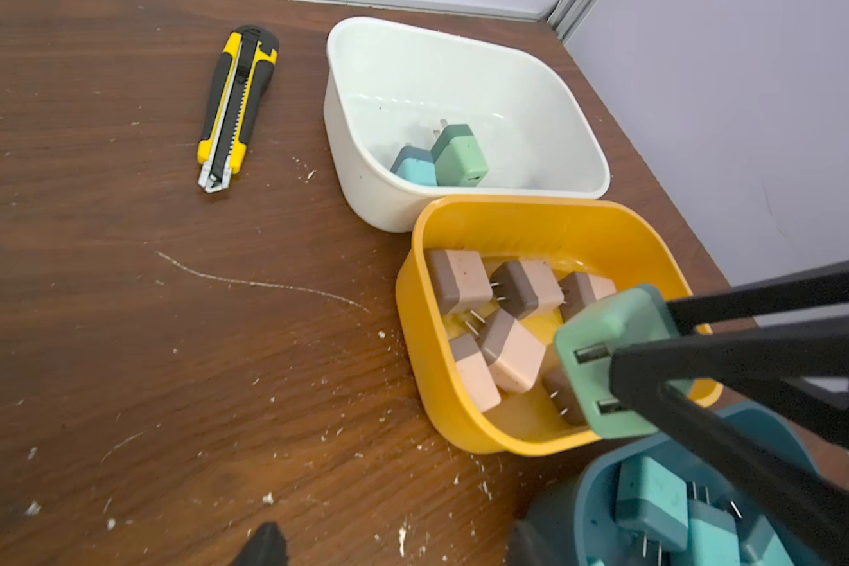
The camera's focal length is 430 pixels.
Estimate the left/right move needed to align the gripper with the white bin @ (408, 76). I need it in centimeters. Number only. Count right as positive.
1.8

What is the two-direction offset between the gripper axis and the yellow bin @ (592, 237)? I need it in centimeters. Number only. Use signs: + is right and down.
18.2, 5.1

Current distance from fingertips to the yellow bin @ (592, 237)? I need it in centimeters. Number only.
35.6

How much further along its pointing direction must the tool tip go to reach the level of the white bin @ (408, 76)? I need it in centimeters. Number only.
38.0

